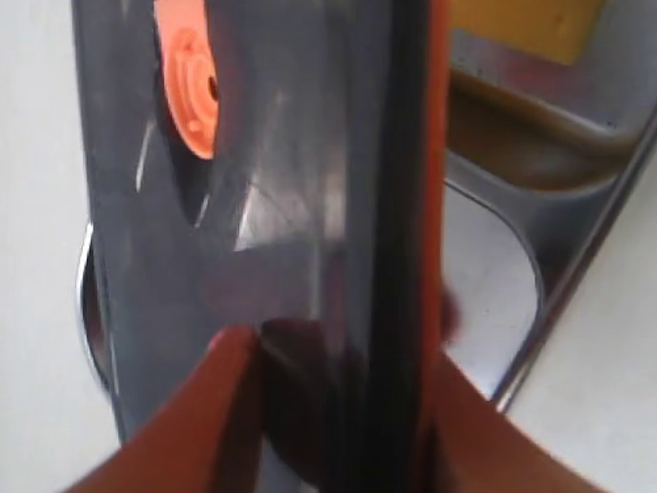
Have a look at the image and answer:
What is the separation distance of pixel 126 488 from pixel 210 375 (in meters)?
0.028

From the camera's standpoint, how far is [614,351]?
0.175 m

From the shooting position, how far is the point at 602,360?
17.7 cm

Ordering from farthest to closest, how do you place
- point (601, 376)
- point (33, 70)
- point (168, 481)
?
point (33, 70), point (601, 376), point (168, 481)

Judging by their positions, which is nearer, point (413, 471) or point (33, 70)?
point (413, 471)

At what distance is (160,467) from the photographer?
0.246ft

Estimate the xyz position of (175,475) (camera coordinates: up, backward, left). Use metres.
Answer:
(-0.025, -0.073, 0.017)

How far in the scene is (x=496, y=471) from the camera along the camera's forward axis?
75mm

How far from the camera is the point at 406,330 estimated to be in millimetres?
80

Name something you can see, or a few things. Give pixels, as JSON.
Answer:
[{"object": "lid", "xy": [284, 118]}]

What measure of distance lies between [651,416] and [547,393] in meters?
0.026

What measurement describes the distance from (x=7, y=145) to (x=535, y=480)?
1.332 feet

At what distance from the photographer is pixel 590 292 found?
0.175m

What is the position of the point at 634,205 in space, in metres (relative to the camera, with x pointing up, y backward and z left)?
(0.010, -0.164, -0.076)

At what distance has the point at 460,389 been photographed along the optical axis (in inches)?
3.70

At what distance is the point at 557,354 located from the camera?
184 millimetres

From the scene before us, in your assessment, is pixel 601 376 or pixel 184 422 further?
pixel 601 376
